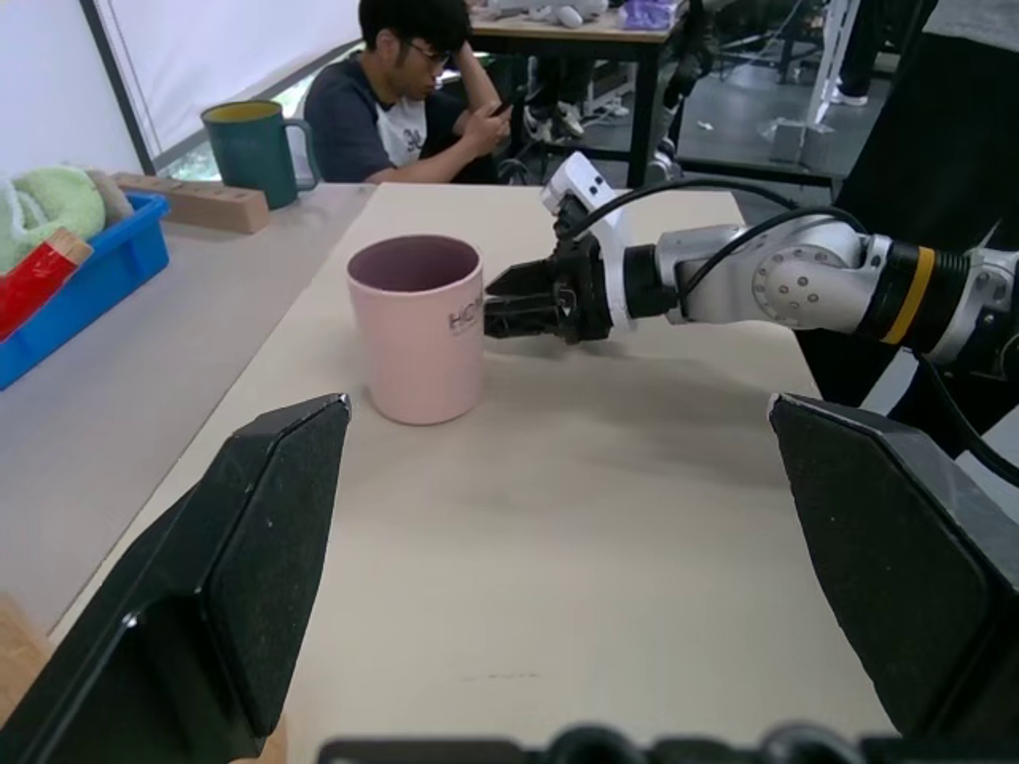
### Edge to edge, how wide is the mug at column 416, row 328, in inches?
~3.0 in

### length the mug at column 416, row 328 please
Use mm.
~124 mm

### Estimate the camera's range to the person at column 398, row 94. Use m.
~1.290 m

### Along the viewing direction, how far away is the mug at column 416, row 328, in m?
~0.366 m

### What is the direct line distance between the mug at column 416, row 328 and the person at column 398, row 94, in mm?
~1097 mm

